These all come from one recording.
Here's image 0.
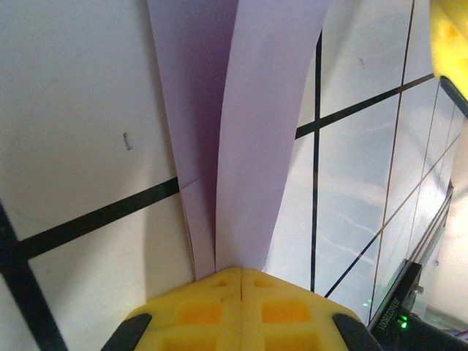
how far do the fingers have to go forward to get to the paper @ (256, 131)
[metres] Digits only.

0.015

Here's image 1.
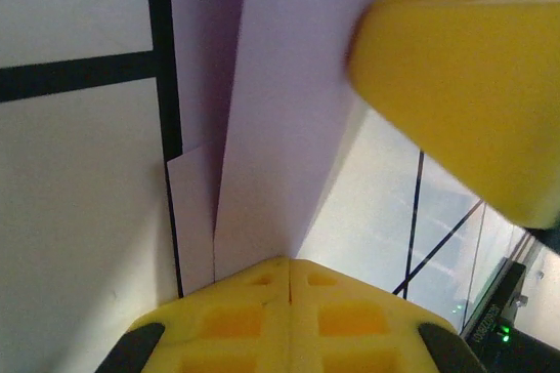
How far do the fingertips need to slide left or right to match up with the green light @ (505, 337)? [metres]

0.166 to the right

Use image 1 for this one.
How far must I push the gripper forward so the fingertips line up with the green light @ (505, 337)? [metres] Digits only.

0.129

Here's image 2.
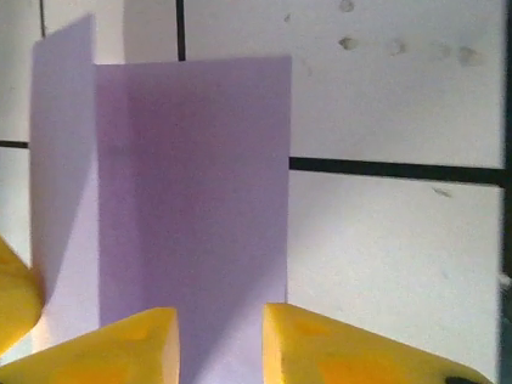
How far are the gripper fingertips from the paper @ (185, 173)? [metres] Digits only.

0.083

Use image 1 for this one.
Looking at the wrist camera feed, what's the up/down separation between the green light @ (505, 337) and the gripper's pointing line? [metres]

0.195 down

